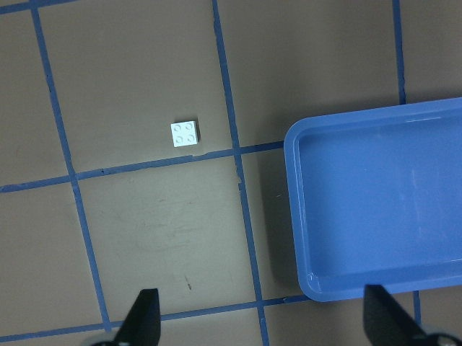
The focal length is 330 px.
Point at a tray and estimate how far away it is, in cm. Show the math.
Pixel: (374, 174)
Opposite edges: (371, 110), (391, 292)
Size in pixels = sqrt((391 - 371)**2 + (292 - 110)**2) = 183 px
Actual size ~ 26.3 cm
Depth = focal length * actual size / size in pixels = 330 * 26.3 / 183 = 47.4 cm
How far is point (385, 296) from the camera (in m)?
0.13
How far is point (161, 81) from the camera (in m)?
0.47
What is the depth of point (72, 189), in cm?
49.0
